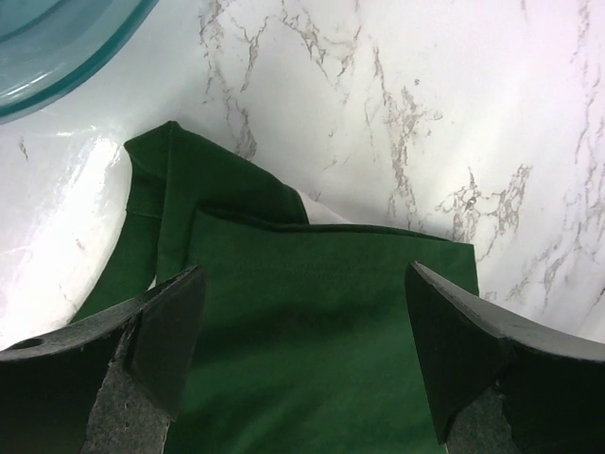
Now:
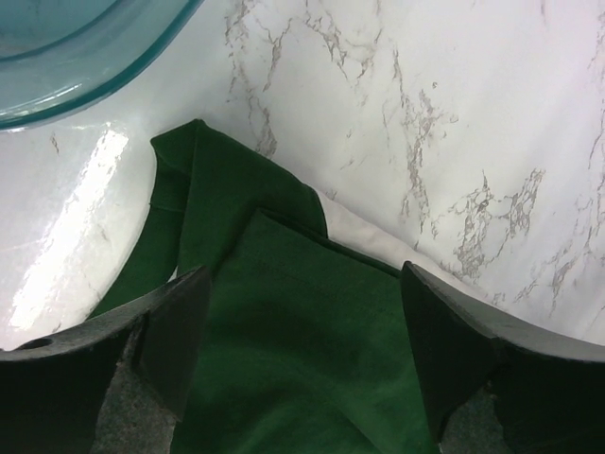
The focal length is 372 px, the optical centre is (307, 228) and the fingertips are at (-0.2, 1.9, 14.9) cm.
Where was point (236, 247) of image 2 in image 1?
[219, 251]
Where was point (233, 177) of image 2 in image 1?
[210, 180]
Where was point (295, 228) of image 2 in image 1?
[280, 230]
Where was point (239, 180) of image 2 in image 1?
[217, 182]
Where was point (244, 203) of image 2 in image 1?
[223, 206]
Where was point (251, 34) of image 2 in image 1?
[227, 33]
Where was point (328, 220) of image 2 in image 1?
[311, 222]
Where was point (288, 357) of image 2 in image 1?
[277, 361]
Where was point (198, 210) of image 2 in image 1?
[175, 215]
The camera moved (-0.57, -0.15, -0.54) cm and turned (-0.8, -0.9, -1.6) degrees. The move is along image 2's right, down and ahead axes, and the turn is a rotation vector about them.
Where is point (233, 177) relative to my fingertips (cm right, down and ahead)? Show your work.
Same point in image 1: (210, 180)
Lens distortion: small
Without the rotation = (210, 180) rotated by (0.8, 0.9, 1.6) degrees = (217, 172)
Parallax in x = 217 - 233 = -16 px
Pixels from centre = 217 - 307 = -90 px
Depth = (focal length · move right - pixels from centre · move ahead) / parallax = (372 · (-0.57) - (-90) · (-0.54)) / (-16) = (-212.04 - 48.6) / (-16) = -260.64 / (-16) = 16.3 cm
Right of the camera = (x - centre x) · depth / focal length = (233 - 307) · 16.3 / 372 = -3.2 cm
Down from the camera = (y - centre y) · depth / focal length = (177 - 228) · 16.3 / 372 = -2.2 cm
From the fingertips = (right, down, depth) - fingertips = (-3.2, -2.2, 16.3) - (-0.2, 1.9, 14.9) = (-3.0, -4.1, 1.4) cm
Would the fingertips close on that exact spot? no
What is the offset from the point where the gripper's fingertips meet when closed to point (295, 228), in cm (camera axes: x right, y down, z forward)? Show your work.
Same point in image 1: (280, 230)
Lens distortion: small, but the point shifts too little to triangulate reliably
Estimated depth ≈ 18.8 cm
Right of the camera = (x - centre x) · depth / focal length = (295 - 307) · 18.8 / 372 = -0.6 cm
Down from the camera = (y - centre y) · depth / focal length = (228 - 228) · 18.8 / 372 = 0.0 cm
From the fingertips = (right, down, depth) - fingertips = (-0.6, 0.0, 18.8) - (-0.2, 1.9, 14.9) = (-0.4, -1.9, 3.9) cm
Would the fingertips close on that exact spot? no
